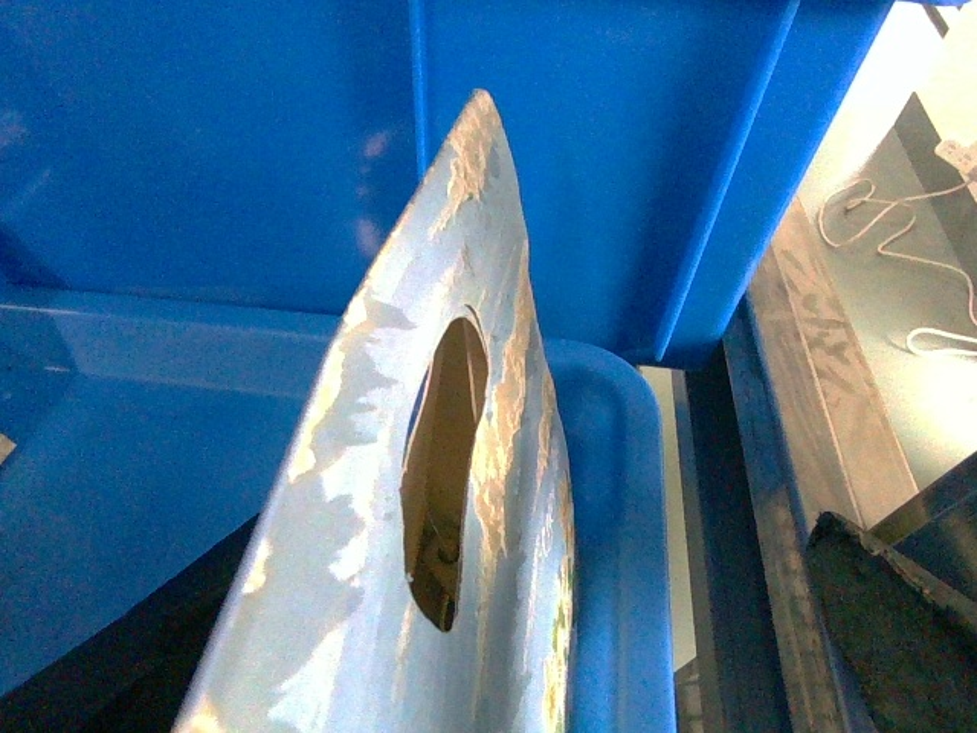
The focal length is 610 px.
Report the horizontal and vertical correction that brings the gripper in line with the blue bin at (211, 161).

Left 11.0 cm, then up 3.0 cm

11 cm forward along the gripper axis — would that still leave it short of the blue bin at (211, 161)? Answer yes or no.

Yes

